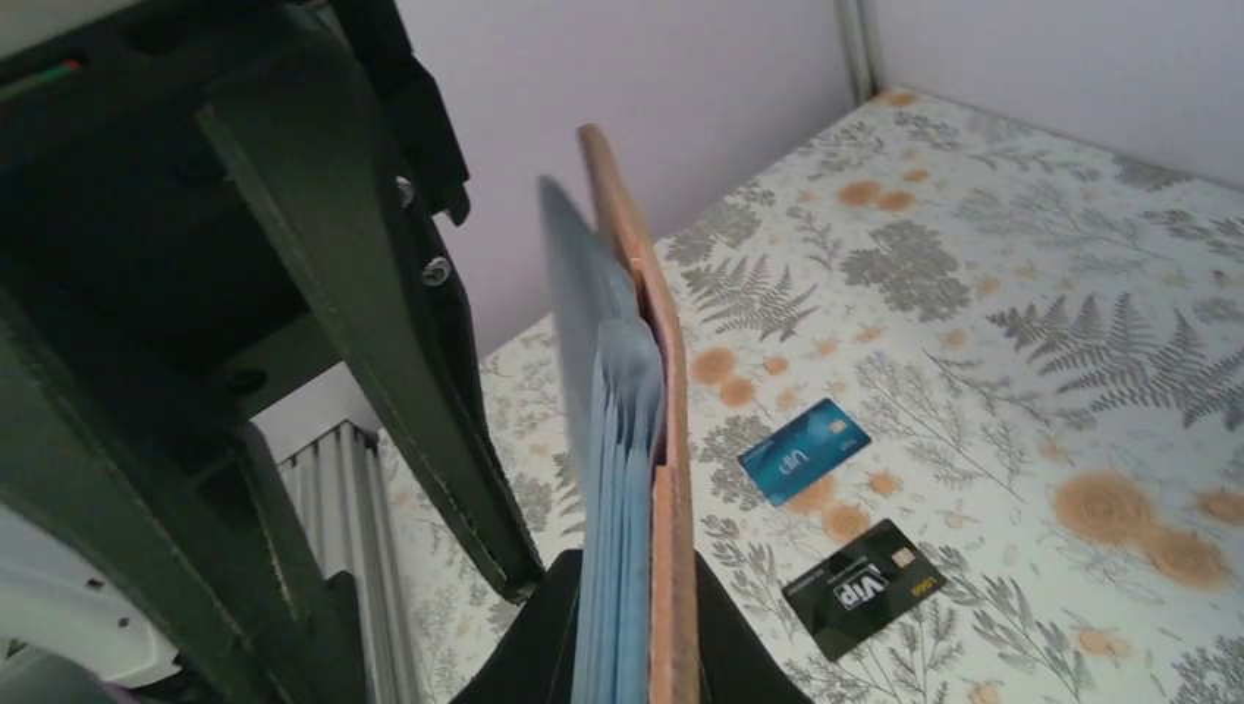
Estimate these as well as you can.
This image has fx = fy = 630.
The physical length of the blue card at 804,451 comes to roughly 0.086 m.
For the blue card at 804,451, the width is 0.049 m.
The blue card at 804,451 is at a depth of 0.464 m.
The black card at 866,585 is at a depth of 0.388 m.
